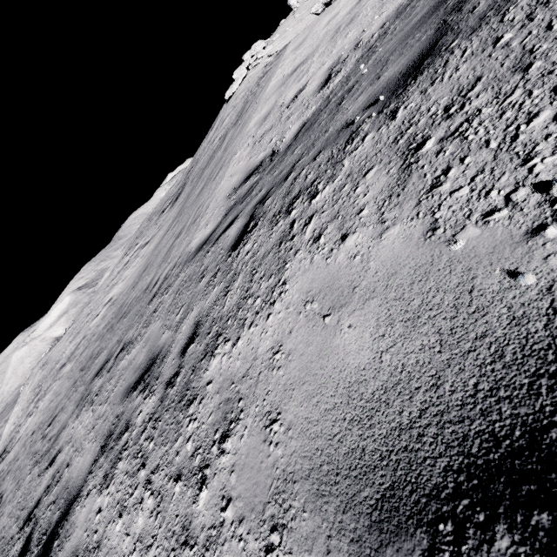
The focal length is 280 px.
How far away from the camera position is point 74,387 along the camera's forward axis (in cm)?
890

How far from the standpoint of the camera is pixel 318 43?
7855 mm

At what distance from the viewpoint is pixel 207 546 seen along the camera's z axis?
4.32ft

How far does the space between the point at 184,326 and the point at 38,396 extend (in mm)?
20337

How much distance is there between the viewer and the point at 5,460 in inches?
540

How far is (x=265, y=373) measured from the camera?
162 centimetres

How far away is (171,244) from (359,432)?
917 centimetres

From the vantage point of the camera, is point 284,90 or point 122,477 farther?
point 284,90

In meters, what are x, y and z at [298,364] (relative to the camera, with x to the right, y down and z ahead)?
(0.11, 0.44, 1.43)

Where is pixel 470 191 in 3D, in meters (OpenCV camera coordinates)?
(0.78, -0.36, 1.14)

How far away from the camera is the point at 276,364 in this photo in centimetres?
158

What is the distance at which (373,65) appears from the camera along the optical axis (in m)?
3.48

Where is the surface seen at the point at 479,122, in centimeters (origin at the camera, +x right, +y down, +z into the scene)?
(92, -71, 127)

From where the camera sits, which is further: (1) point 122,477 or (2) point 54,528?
(2) point 54,528

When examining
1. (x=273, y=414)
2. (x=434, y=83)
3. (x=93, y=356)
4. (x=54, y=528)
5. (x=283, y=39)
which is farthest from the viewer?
(x=283, y=39)

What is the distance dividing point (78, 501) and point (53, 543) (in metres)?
0.46

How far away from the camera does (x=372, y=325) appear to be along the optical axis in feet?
3.90

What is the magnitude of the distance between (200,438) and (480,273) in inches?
72.0

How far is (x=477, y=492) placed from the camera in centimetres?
70

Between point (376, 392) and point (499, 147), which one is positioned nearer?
point (376, 392)

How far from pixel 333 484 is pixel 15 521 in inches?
294

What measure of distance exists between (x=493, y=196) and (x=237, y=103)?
72.3 ft

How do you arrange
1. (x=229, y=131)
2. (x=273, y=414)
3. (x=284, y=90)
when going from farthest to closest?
(x=229, y=131) → (x=284, y=90) → (x=273, y=414)
